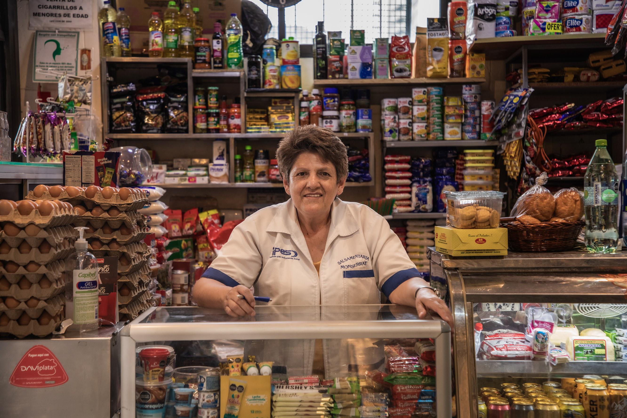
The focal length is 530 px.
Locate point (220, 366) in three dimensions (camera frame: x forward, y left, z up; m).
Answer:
(1.38, 0.24, -0.41)

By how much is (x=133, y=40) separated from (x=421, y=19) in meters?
2.70

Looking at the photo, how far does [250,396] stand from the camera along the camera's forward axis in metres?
1.37

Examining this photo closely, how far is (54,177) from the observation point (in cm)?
303

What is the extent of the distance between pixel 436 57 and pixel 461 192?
9.21ft

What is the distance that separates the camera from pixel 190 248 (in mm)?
4582

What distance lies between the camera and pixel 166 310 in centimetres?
156

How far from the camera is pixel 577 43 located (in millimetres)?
4188

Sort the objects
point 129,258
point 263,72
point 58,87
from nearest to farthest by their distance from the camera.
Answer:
1. point 129,258
2. point 58,87
3. point 263,72

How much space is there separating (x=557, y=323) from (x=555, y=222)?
0.44 meters

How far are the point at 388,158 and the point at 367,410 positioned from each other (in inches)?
133

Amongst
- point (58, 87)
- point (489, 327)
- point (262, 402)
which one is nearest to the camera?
point (262, 402)

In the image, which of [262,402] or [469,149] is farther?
[469,149]

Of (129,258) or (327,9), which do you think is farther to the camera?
(327,9)

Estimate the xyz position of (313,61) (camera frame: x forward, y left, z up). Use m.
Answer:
(4.74, 0.00, 1.32)

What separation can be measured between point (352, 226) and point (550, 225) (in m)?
0.76

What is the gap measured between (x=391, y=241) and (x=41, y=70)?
3683 millimetres

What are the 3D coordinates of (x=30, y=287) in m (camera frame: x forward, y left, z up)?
(1.45, 0.78, -0.21)

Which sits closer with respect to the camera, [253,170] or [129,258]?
[129,258]

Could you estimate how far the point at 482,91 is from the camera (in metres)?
4.84

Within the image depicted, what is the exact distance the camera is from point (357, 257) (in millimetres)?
2086

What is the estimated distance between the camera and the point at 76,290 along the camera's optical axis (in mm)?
1524

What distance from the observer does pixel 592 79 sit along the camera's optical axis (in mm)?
4289
